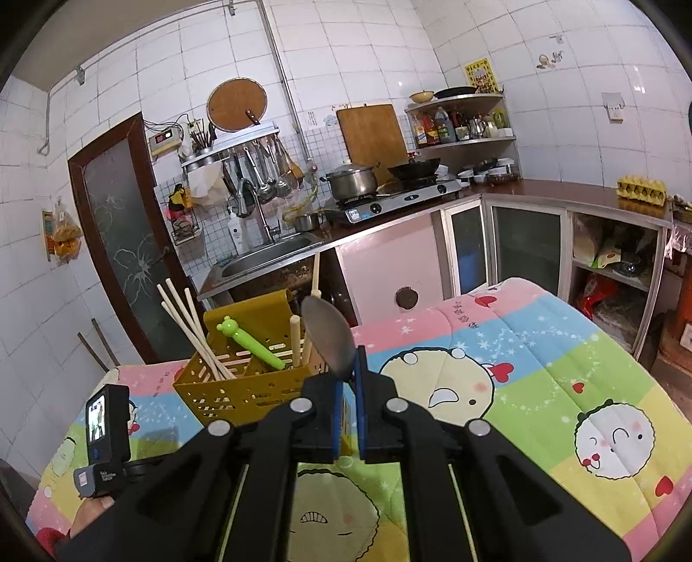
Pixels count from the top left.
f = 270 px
Work out how far the spoon at (326, 341) is from the camera's viewpoint. I need it in cm. Just the number. 11.2
need distance point (306, 394) to the spoon at (326, 341)
I need it in cm. Just the number. 2.7
Point (303, 231) or point (306, 394): which one is nearer the camera? point (306, 394)
I'd like to know the distance between point (303, 231) and point (229, 299). I need it in cm. Just the number. 57.6
Measured from the camera, is point (469, 241) farther than point (416, 318)? (Y/N) Y
